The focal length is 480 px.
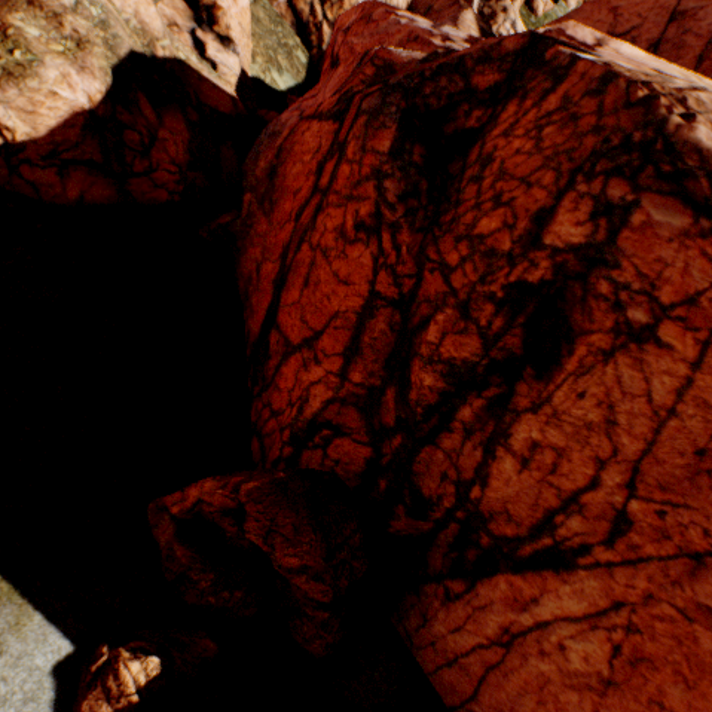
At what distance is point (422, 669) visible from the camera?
10.6 meters

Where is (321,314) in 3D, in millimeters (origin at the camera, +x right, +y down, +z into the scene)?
(-769, -941, 11168)

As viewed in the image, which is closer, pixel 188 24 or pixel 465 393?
pixel 465 393

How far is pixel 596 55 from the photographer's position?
955 cm

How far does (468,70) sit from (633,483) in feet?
31.0

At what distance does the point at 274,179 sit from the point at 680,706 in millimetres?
15960

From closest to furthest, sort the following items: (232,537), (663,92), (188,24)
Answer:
(663,92), (232,537), (188,24)

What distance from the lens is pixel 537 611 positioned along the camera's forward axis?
9.38 metres

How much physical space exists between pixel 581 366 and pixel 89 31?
17.1m

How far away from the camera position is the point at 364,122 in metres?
10.8

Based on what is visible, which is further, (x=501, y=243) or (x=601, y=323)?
(x=501, y=243)

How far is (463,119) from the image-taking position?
1063 cm

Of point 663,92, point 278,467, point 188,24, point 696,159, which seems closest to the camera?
point 696,159

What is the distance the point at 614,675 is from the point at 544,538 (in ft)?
8.64

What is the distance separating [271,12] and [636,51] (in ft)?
75.6

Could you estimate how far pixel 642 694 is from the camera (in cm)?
821

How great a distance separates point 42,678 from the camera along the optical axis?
320 inches

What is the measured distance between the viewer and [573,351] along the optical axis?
8.42 metres

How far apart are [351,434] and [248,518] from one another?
277 cm

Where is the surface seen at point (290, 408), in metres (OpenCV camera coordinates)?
(-1.54, 1.27, 11.46)

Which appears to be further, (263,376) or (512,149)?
(263,376)

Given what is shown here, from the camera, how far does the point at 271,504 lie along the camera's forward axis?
9.47m

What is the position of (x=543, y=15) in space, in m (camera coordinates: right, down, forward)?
(20.30, -36.58, 51.24)
